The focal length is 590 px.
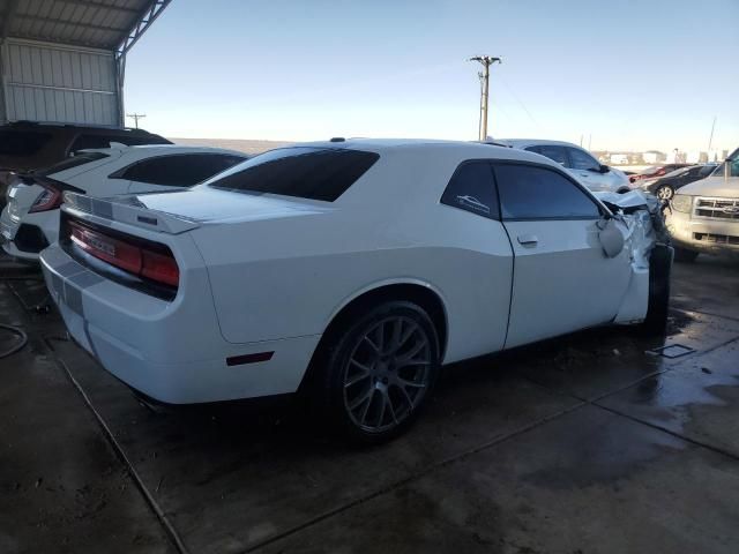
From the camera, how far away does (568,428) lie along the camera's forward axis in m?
3.18

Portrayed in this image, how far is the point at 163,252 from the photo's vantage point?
7.78 feet

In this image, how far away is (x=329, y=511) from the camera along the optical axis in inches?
95.3

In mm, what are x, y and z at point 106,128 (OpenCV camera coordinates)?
(-3296, -1862, 7449)

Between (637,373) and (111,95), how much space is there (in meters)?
16.4

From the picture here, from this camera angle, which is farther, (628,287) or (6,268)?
(6,268)

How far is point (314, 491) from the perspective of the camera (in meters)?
2.57

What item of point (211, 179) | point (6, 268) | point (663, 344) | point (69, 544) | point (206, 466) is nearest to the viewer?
point (69, 544)

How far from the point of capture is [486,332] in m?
3.29

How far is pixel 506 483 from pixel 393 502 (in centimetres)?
53

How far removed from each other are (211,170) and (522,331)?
4167mm

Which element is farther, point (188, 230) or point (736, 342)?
point (736, 342)

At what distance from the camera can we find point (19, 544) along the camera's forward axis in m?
2.21

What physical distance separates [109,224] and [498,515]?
6.99ft

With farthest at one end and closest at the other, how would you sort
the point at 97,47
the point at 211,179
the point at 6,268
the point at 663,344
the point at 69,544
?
the point at 97,47 > the point at 6,268 > the point at 663,344 > the point at 211,179 > the point at 69,544

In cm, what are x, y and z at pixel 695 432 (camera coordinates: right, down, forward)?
(174, 83, 316)

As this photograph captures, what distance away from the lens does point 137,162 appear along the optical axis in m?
5.79

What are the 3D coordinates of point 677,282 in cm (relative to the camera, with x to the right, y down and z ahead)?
(379, 6, 730)

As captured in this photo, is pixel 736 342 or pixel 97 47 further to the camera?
pixel 97 47

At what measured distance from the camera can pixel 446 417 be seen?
3.30 m

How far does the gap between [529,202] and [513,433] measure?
1372 mm

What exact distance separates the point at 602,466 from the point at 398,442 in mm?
971

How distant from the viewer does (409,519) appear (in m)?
2.38
